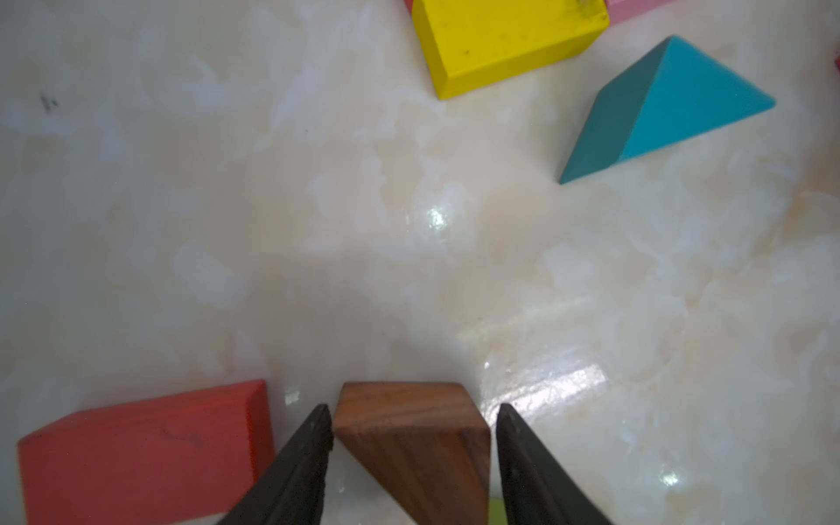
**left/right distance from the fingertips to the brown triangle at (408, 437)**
left: 0.2 centimetres

